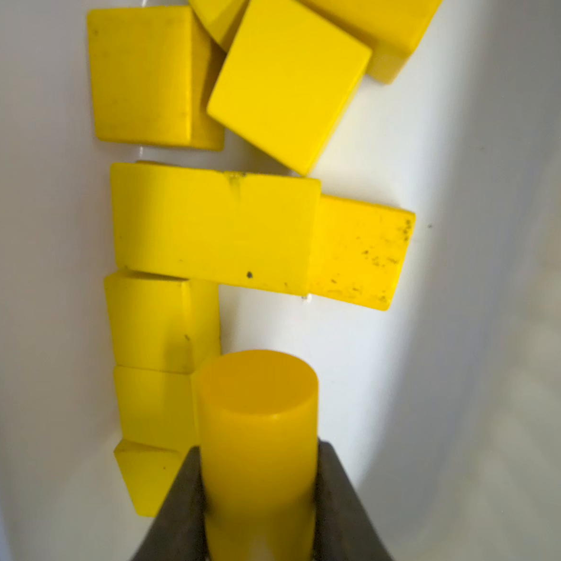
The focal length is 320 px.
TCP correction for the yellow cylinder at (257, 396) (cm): right 0.1, up 3.8
